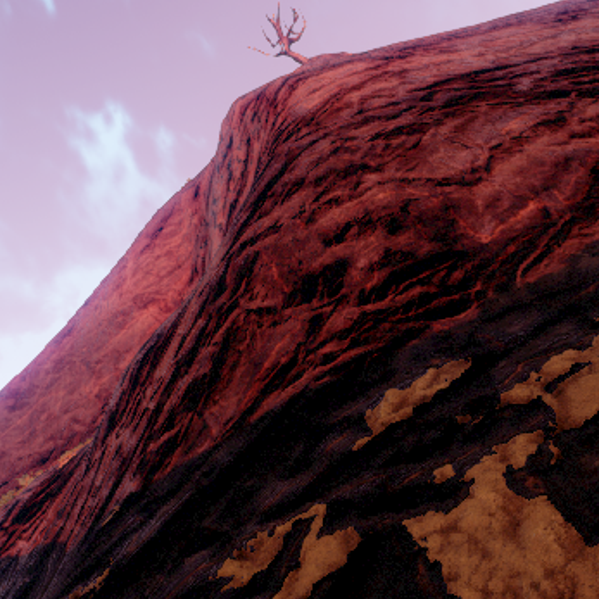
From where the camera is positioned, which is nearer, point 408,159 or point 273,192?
point 408,159

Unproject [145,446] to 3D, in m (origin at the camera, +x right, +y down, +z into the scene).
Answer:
(-1.39, 1.37, 5.43)

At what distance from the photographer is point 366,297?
4.22m

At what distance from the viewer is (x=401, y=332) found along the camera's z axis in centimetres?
353

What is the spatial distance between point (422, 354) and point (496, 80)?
4586 mm

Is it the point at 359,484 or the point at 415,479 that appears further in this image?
the point at 359,484

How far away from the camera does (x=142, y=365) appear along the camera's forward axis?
7.28 meters

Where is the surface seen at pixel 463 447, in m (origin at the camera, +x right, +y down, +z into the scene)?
(0.62, 0.56, 2.00)

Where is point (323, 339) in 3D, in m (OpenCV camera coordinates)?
(0.20, 0.30, 4.18)

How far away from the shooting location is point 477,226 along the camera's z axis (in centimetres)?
410

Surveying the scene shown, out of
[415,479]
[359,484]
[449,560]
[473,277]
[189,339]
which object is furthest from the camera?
[189,339]

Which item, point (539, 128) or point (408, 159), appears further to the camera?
point (408, 159)

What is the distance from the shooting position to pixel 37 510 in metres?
10.1

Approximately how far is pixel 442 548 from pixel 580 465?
483mm

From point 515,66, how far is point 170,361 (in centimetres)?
547

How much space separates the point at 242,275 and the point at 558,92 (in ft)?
11.9

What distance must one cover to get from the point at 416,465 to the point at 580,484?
75 cm

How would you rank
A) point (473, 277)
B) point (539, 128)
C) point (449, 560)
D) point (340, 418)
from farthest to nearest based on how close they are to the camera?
point (539, 128)
point (473, 277)
point (340, 418)
point (449, 560)

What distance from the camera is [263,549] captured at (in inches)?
94.4

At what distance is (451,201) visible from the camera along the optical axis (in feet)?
14.6

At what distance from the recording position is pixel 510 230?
3873 millimetres

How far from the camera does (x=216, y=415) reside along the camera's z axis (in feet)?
14.8

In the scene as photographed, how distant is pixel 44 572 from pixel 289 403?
17.8 feet
